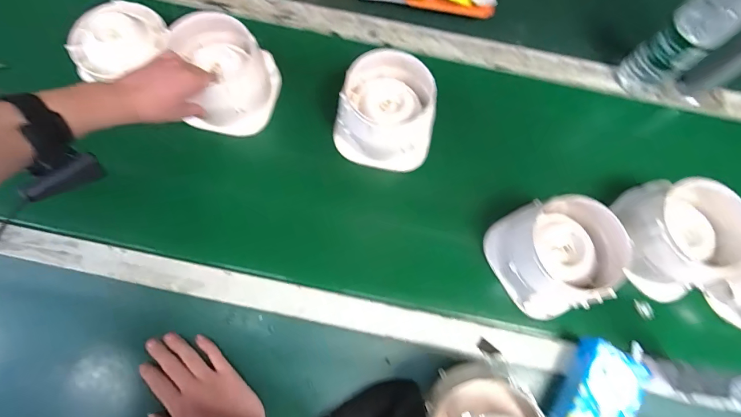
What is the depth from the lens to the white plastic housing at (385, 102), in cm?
53.7
